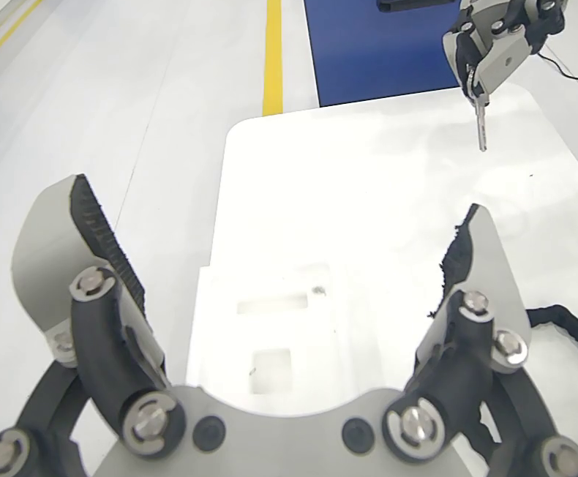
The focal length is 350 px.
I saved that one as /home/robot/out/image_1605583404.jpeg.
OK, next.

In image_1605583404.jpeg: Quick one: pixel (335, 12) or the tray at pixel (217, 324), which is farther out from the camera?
It's pixel (335, 12).
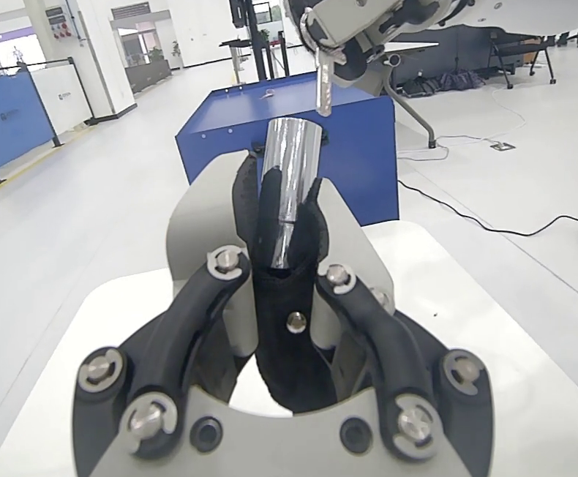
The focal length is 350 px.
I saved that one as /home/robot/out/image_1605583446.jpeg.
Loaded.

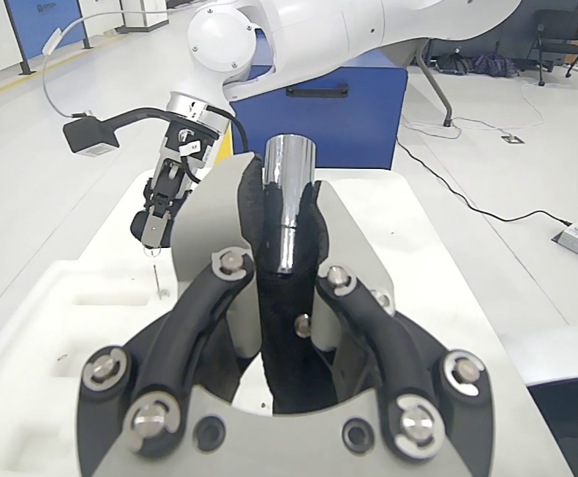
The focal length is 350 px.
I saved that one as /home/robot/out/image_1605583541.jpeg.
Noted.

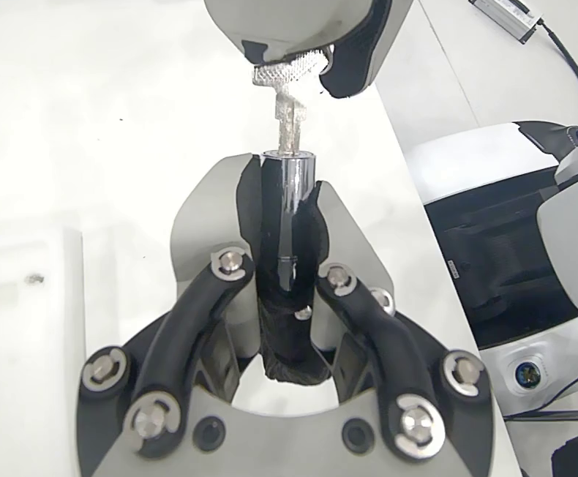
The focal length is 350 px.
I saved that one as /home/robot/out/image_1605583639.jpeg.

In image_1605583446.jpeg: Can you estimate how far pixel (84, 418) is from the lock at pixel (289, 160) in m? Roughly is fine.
About 0.09 meters.
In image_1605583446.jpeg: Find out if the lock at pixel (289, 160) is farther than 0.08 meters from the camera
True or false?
True.
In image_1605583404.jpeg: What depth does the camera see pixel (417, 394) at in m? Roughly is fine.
It's 0.07 meters away.
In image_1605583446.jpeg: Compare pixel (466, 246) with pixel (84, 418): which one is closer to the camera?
It's pixel (84, 418).
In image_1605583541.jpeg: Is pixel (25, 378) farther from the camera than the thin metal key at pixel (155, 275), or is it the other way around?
The thin metal key at pixel (155, 275) is the farther one.
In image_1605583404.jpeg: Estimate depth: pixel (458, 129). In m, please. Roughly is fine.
Maybe 0.61 meters.
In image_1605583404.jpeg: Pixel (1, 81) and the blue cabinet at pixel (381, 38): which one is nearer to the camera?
It looks like the blue cabinet at pixel (381, 38) is nearer.
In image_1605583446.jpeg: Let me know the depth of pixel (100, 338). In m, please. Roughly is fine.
It's about 0.52 meters away.
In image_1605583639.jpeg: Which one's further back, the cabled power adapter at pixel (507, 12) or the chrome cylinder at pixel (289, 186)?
My answer is the cabled power adapter.
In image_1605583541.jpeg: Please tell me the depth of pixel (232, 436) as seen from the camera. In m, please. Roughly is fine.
Roughly 0.06 meters from the viewpoint.
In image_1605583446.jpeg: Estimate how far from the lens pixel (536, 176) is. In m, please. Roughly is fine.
1.92 meters.
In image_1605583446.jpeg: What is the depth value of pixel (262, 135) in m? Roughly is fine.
That's 0.63 meters.
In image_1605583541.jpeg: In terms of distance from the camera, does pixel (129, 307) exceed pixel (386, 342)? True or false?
True.
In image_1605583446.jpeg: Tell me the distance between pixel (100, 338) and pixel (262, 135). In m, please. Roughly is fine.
approx 0.41 meters
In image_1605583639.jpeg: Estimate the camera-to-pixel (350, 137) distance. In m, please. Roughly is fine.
I'd estimate 0.45 meters.
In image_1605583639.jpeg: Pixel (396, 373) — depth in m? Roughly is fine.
0.07 meters, roughly.
